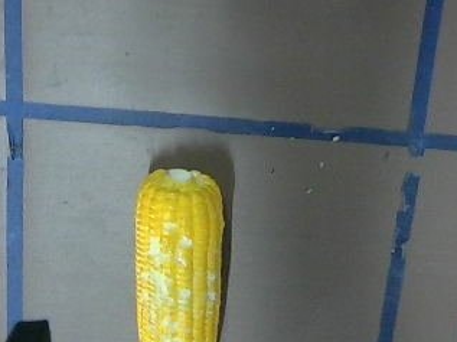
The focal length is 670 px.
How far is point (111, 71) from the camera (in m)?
0.390
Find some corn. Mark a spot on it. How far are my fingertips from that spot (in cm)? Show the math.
Where the fingertips would meet: at (250, 333), depth: about 16.0 cm
Corn: at (180, 209), depth: about 36.0 cm
Forward = object depth - fingertip depth = 36.0 - 16.0 = 20.0 cm
Right of the fingertips: about -2.2 cm
Down from the fingertips: about 0.5 cm
Distance = sqrt(forward^2 + right^2 + down^2) = sqrt(20.0^2 + (-2.2)^2 + 0.5^2) = 20.1 cm
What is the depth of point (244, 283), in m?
0.426
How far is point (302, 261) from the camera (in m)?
0.421
